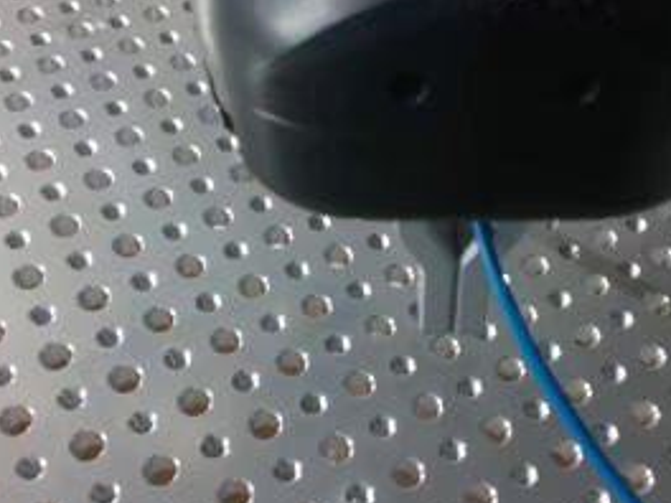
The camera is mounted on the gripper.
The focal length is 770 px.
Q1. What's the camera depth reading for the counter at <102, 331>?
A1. 22.4 cm, roughly.

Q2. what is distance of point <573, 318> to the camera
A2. Looks like 23.4 cm.

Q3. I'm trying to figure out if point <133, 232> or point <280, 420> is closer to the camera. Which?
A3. Point <280, 420> is nearer.

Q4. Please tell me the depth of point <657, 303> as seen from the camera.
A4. It's roughly 24.2 cm from the lens.

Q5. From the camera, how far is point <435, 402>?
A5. Estimated at 21.6 cm.

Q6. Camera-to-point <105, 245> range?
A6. It's 23.9 cm away.

